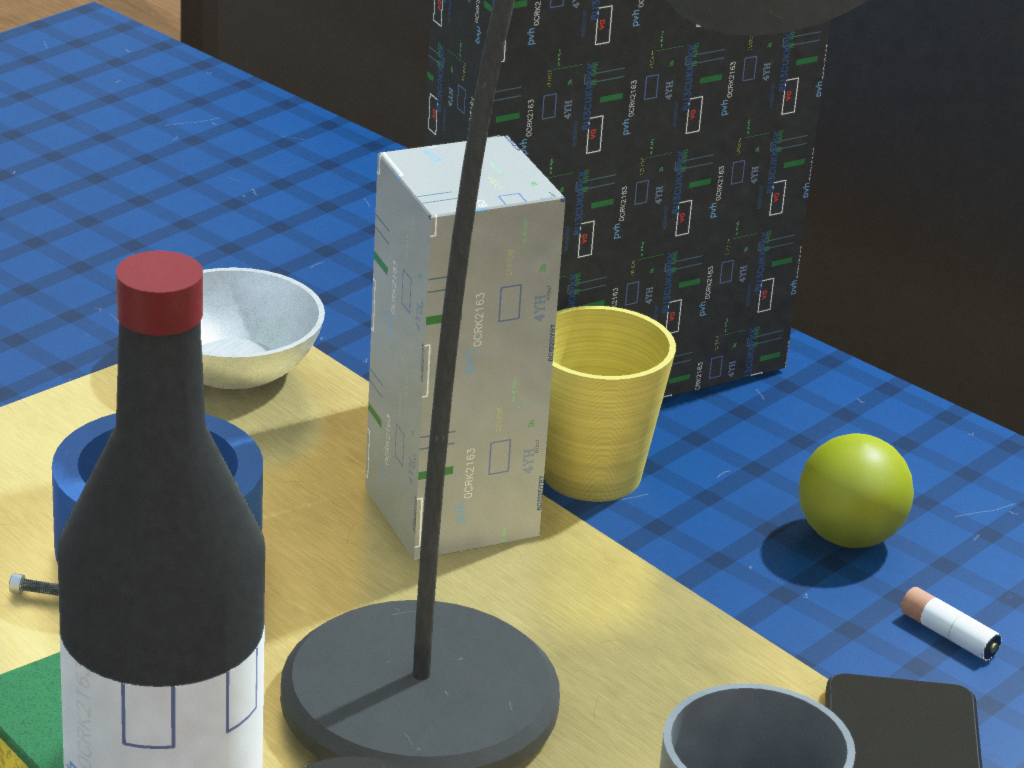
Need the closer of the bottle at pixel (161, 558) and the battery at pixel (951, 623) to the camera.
the bottle
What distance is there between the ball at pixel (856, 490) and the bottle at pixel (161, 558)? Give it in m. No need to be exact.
0.5 metres
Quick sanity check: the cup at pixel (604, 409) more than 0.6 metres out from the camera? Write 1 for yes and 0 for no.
1
